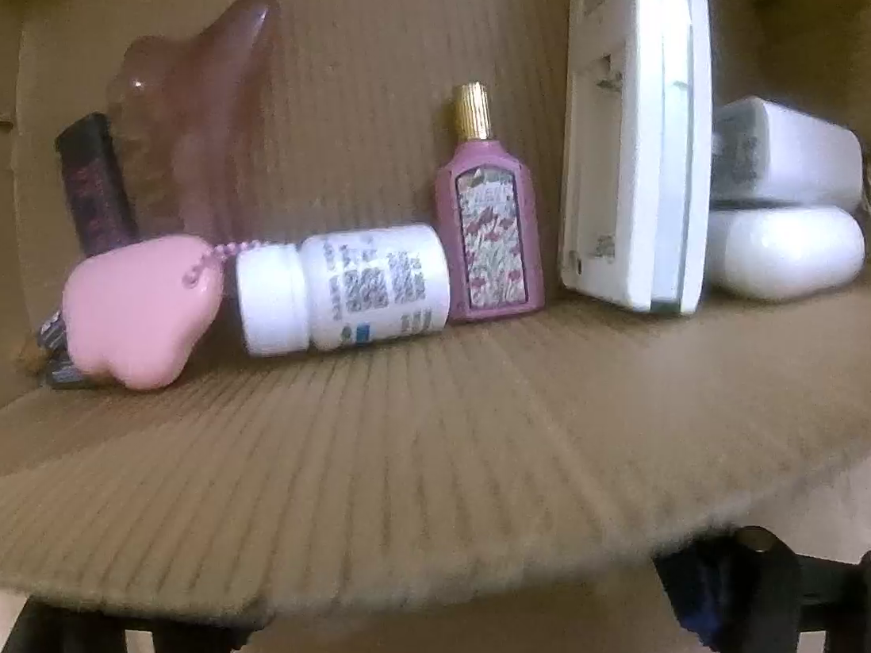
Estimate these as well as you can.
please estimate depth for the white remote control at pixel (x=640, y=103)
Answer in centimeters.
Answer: roughly 9.0 centimeters
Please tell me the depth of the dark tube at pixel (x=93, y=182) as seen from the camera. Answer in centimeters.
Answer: roughly 10.3 centimeters
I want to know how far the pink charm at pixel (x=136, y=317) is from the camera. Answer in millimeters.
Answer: roughly 91 millimeters
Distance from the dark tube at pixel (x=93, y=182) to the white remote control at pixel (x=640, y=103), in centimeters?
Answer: roughly 14.2 centimeters
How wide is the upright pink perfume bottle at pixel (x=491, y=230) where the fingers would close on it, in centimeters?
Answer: roughly 2.4 centimeters
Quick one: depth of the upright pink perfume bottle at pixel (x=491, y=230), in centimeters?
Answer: roughly 11.6 centimeters
